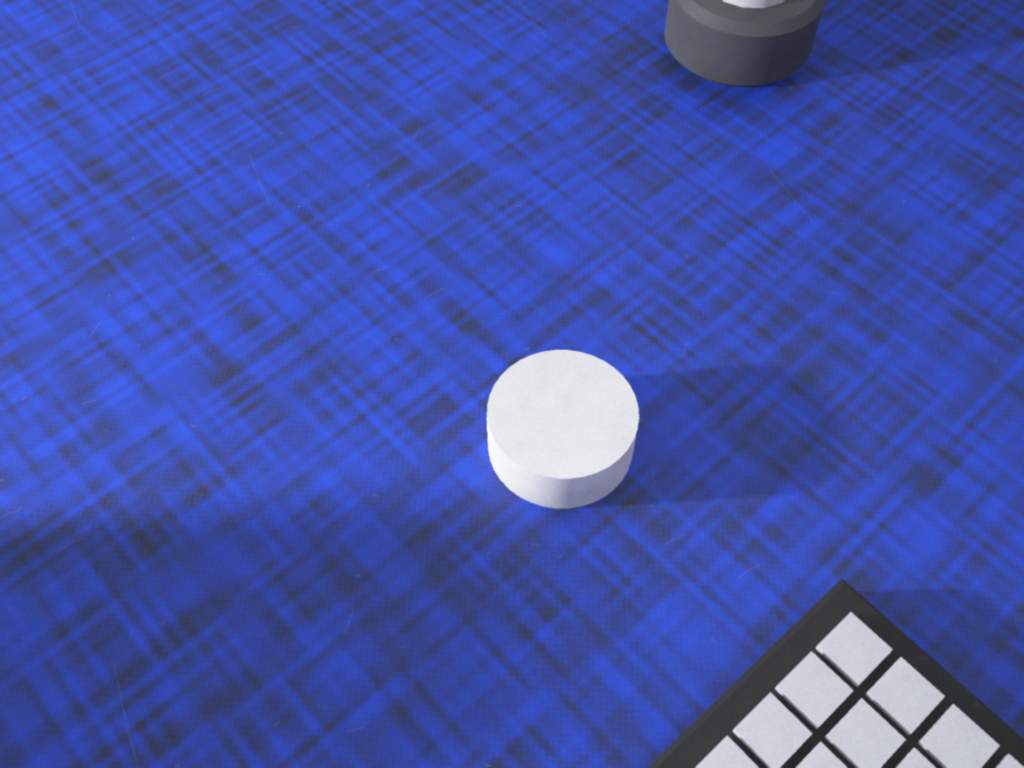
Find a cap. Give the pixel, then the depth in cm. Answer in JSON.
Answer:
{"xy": [561, 428], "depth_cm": 35.1}

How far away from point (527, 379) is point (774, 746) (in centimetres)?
14.3

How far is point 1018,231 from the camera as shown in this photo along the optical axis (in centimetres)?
43.0

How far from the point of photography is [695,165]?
45.2 centimetres

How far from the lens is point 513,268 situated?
1.376 feet

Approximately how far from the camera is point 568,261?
42.1 cm

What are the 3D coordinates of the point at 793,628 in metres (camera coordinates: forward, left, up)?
(0.321, -0.088, -0.076)

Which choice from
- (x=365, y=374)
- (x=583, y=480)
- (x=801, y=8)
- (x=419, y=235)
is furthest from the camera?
(x=801, y=8)

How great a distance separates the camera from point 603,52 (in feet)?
1.623

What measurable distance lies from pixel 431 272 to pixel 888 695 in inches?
9.05

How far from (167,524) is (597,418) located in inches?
6.03

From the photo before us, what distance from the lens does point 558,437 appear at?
349mm

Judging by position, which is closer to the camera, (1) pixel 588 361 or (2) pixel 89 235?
(1) pixel 588 361

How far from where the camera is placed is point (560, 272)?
41.8 cm

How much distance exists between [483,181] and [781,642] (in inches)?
9.16

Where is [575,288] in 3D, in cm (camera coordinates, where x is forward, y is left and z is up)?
(41.3, -2.6, 3.8)

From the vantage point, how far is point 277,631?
33.4 centimetres

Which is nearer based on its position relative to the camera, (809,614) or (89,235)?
(809,614)
